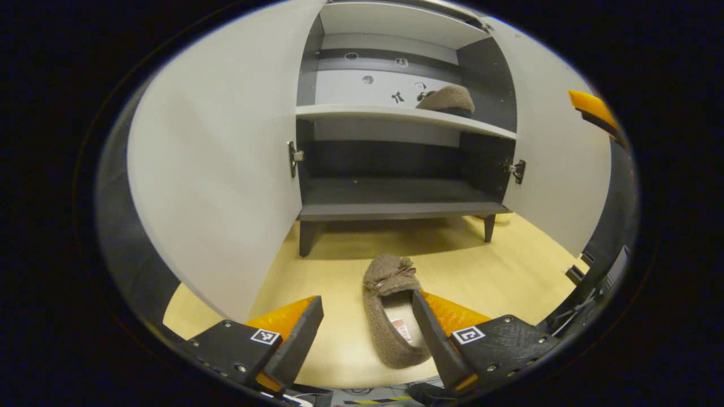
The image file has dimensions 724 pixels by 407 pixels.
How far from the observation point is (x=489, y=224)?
387 millimetres

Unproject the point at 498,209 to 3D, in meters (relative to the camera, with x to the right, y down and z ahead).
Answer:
(0.308, 0.010, 0.321)

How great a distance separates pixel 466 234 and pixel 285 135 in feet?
1.652

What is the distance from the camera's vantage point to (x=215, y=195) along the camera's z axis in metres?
0.100

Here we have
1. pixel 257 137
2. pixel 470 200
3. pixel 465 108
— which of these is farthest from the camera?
pixel 470 200

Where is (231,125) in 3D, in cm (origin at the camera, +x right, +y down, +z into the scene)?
(-10.4, -7.3, 10.3)

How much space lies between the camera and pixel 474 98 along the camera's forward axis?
39.2cm

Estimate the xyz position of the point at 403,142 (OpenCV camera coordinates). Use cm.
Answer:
(12.4, -21.0, 49.5)

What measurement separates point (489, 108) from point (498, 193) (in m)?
0.279

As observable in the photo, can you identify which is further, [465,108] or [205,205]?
[465,108]

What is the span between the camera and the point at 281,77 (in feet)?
0.539

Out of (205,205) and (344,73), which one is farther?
(344,73)

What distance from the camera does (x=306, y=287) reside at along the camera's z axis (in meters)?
0.294

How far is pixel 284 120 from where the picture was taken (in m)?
0.216

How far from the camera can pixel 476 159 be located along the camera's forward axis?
434 mm

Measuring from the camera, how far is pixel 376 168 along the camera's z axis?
1.714ft

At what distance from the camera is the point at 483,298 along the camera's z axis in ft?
0.789

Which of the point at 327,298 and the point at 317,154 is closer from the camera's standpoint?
the point at 327,298

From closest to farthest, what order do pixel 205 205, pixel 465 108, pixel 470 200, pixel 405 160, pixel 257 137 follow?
1. pixel 205 205
2. pixel 257 137
3. pixel 465 108
4. pixel 470 200
5. pixel 405 160

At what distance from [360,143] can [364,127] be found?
54 mm

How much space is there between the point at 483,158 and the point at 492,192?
0.112 metres

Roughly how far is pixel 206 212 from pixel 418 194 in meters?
0.387

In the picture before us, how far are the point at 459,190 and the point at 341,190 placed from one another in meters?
0.304
